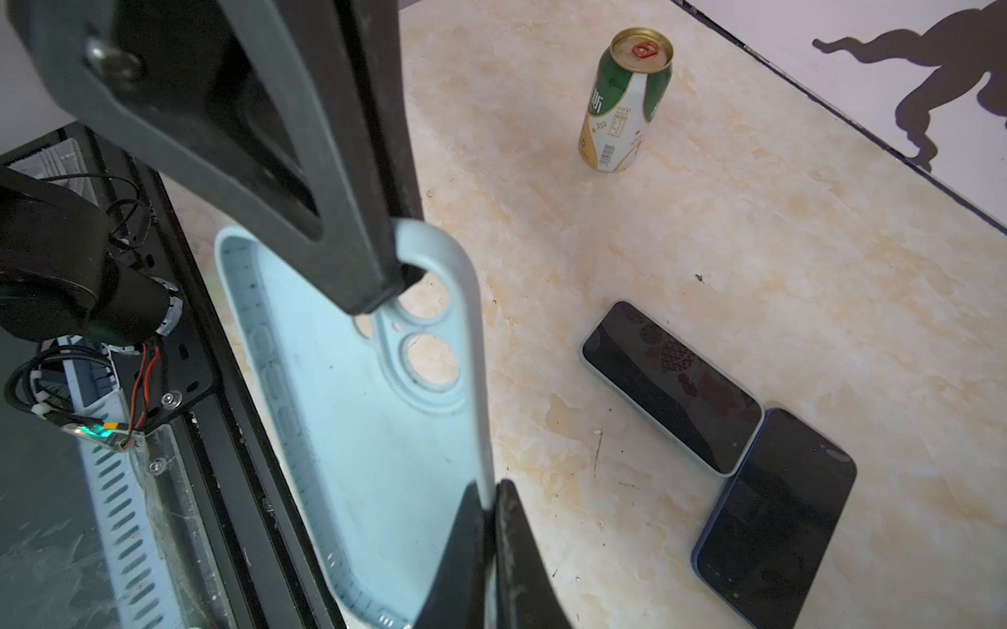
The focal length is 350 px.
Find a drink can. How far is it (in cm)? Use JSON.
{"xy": [634, 66], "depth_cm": 30.2}
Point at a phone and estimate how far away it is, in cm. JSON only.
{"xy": [767, 533], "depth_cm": 27.0}
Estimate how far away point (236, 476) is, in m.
0.29
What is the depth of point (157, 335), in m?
0.33
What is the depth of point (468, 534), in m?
0.07
